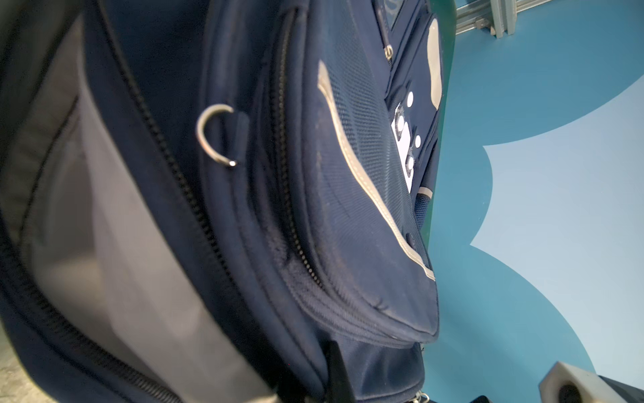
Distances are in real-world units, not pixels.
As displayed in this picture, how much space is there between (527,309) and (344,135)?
1.884 ft

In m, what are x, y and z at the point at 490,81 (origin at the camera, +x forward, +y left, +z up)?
(0.460, -0.350, 0.246)

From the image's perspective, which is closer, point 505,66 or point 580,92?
point 580,92

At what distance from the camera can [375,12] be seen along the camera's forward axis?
0.521 feet

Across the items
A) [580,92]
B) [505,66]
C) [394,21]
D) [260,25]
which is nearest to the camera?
[260,25]

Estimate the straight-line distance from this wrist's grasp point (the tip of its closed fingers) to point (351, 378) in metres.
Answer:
0.044

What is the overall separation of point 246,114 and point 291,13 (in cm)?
3.1

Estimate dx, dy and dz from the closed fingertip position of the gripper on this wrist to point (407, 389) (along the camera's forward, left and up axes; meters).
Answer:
(0.073, -0.066, -0.076)

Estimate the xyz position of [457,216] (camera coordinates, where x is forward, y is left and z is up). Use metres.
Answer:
(0.506, -0.311, -0.014)

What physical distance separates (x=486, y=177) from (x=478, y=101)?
0.491 ft

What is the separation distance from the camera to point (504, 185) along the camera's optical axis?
17.84 inches

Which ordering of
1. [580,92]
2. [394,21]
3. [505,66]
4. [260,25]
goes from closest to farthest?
[260,25], [394,21], [580,92], [505,66]

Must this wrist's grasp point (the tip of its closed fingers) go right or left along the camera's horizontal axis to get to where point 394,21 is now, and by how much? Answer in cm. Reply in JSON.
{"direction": "right", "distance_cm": 6.2}

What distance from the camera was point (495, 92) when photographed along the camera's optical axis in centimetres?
45.5

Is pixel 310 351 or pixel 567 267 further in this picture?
pixel 567 267

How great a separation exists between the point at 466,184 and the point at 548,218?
14.3 centimetres

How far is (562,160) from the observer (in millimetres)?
399

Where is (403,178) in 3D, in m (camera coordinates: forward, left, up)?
(0.206, -0.077, 0.026)

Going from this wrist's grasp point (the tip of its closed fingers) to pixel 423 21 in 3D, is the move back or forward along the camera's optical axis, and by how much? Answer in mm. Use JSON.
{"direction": "forward", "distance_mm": 136}

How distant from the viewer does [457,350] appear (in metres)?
0.533

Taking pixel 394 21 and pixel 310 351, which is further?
pixel 394 21

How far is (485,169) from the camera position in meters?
0.471

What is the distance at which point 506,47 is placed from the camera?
0.442 metres

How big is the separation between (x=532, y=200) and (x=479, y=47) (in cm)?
31.1

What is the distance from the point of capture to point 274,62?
0.065 metres

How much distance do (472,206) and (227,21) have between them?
0.558 metres

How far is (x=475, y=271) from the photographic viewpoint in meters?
0.493
